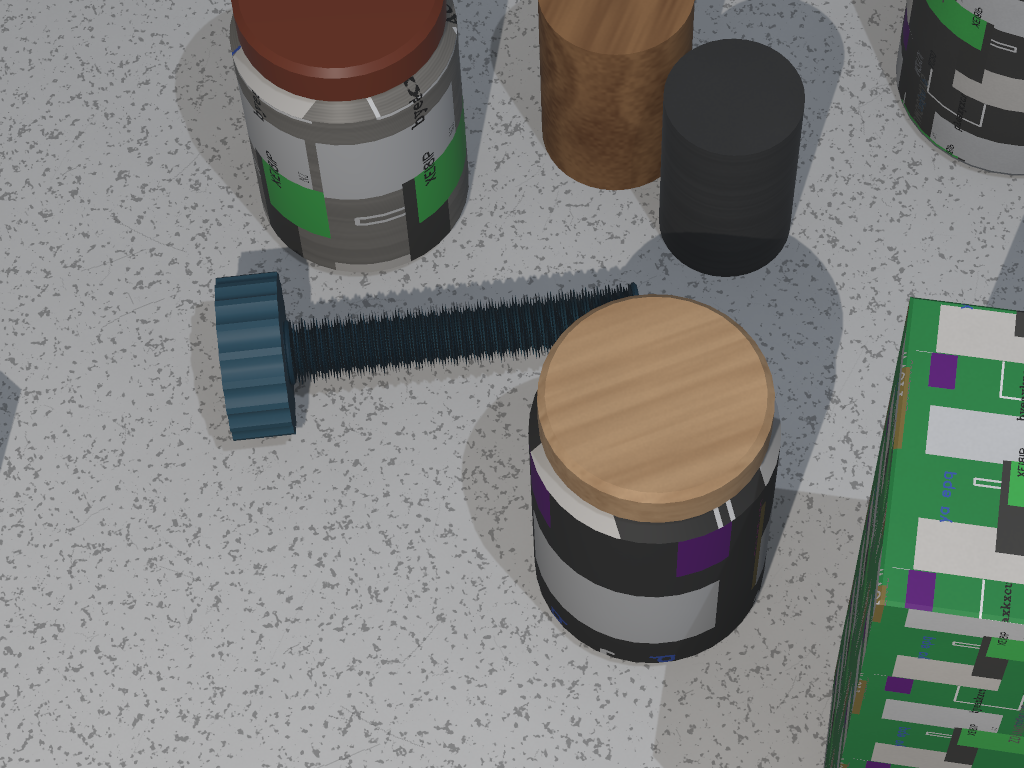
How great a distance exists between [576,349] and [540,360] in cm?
11.9

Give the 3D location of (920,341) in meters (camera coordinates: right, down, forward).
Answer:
(0.086, -0.009, 0.572)

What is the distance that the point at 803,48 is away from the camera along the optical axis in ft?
2.840

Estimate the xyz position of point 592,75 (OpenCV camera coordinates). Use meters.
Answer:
(0.023, -0.090, 0.790)

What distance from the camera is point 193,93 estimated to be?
34.01 inches

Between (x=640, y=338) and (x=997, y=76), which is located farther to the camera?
(x=997, y=76)

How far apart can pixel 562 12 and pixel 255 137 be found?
0.096 m

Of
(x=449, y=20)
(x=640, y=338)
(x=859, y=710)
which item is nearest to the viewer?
(x=859, y=710)

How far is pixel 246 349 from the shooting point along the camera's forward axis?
30.17 inches

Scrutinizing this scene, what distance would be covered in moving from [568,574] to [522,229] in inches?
5.73

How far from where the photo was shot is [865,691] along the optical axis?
0.585m

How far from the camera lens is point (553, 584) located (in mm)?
748

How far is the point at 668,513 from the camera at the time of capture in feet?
2.236

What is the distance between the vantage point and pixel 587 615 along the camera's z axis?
74.4 centimetres

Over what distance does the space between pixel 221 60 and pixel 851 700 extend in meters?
0.357

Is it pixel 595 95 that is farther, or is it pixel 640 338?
pixel 595 95

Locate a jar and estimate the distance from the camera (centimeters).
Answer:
[652,477], 67.7 centimeters

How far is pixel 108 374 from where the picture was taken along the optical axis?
2.677ft
